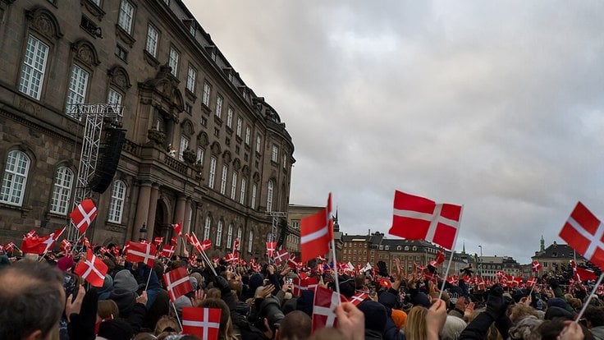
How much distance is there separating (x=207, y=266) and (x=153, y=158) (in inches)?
688

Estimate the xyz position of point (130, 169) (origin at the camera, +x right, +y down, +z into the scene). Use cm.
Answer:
(-1050, -3, 2797)

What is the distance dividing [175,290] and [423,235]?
360cm

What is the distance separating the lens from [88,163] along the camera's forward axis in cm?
2219

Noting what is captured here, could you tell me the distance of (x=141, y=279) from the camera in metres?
9.87

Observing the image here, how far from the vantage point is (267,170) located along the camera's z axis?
57906 millimetres

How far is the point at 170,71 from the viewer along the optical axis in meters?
33.2

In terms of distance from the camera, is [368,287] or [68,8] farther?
[68,8]

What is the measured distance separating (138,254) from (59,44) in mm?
17287

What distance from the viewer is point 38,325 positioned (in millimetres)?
2275

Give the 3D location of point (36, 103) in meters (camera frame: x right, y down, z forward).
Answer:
(-12.61, -3.18, 21.64)

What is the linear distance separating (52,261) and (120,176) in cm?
1824

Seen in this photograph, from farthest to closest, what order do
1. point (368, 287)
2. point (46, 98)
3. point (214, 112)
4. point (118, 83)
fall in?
point (214, 112), point (118, 83), point (46, 98), point (368, 287)

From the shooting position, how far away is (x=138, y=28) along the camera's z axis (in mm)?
30203

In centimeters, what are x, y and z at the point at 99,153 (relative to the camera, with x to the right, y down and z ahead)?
(-1103, -87, 2484)

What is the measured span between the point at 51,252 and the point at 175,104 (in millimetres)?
17888

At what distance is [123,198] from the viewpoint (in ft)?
91.2

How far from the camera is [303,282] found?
1003 centimetres

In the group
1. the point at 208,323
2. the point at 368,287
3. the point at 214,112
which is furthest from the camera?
the point at 214,112

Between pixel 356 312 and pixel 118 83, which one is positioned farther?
pixel 118 83

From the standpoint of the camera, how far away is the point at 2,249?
55.5 ft

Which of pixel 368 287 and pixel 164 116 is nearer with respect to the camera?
pixel 368 287

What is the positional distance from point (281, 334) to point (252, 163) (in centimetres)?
5125
